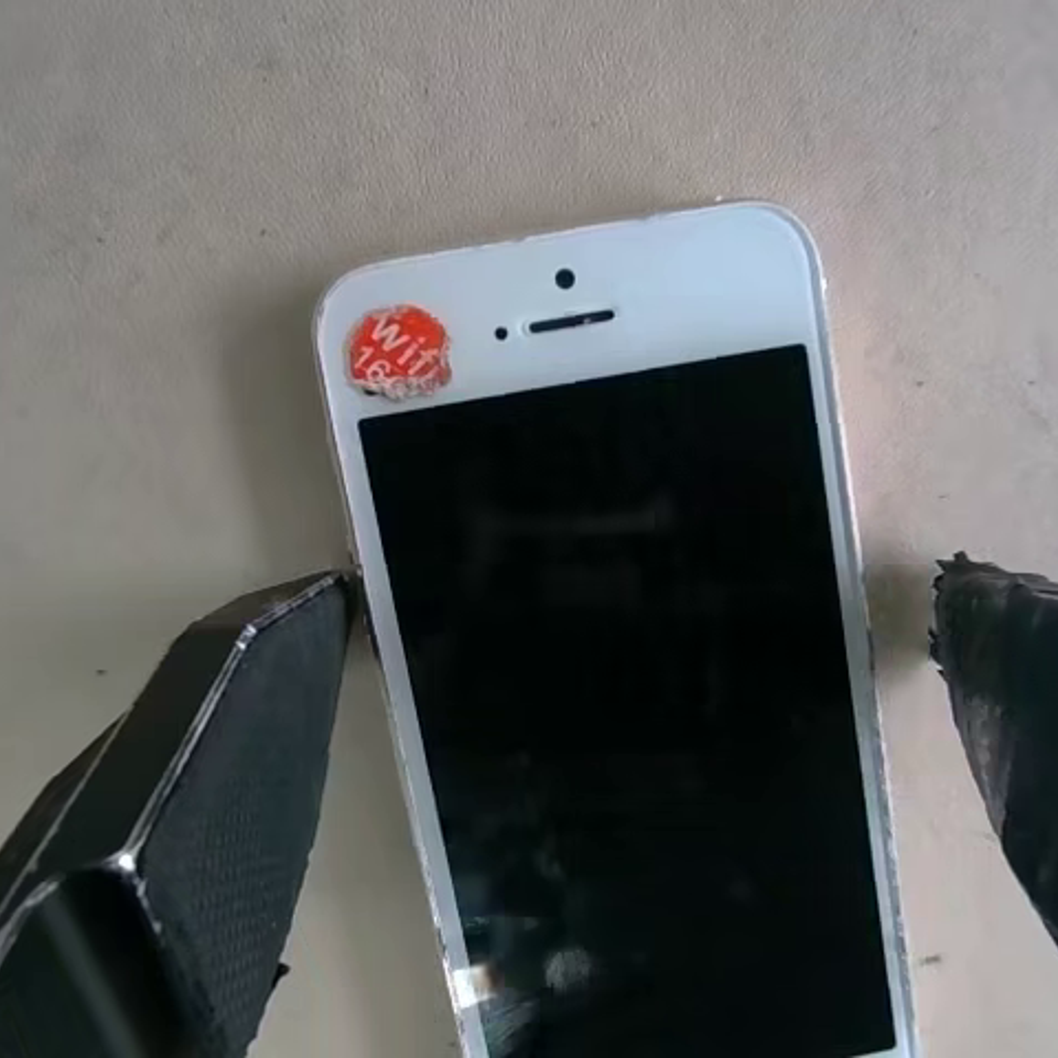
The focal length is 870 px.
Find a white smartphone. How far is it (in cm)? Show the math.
Position in the image: (609, 664)
Edge pixels: (387, 690), (867, 624)
Size in the image = √((867 - 387)² + (690 - 624)²) = 485 px
Real size ≈ 5.6 cm
Depth = focal length · real size / size in the image = 870 · 5.6 / 485 = 10.0 cm
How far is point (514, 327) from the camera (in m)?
0.096
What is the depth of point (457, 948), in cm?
9.8
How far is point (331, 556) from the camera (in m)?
0.105
